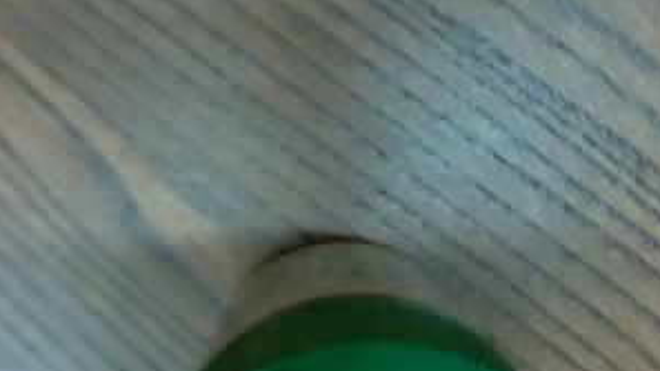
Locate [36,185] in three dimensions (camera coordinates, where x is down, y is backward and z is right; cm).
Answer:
(0.0, -17.9, -7.2)

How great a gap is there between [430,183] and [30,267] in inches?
4.03

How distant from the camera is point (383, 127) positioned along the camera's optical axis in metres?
0.180

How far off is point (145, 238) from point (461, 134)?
0.273 ft

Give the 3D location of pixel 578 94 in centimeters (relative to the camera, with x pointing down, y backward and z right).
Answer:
(-2.3, -18.1, 6.3)

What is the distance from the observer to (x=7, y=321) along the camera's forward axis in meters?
0.182

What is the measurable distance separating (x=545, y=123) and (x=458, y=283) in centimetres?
4.6

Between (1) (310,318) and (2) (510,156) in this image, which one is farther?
(2) (510,156)

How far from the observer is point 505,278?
0.604ft

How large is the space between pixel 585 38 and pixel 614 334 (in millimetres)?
77

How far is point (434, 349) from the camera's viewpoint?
9.9 centimetres

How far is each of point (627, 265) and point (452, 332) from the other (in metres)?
0.097

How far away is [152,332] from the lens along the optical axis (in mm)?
183

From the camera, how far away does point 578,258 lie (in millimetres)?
184

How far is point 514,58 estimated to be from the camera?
0.180 metres

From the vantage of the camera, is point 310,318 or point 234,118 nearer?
point 310,318

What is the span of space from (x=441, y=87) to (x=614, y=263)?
0.211 feet

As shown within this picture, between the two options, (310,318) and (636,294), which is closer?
(310,318)

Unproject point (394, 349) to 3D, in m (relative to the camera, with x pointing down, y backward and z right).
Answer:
(0.023, -0.098, 0.009)

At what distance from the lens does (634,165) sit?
0.183 metres

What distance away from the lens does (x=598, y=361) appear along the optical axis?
0.612ft
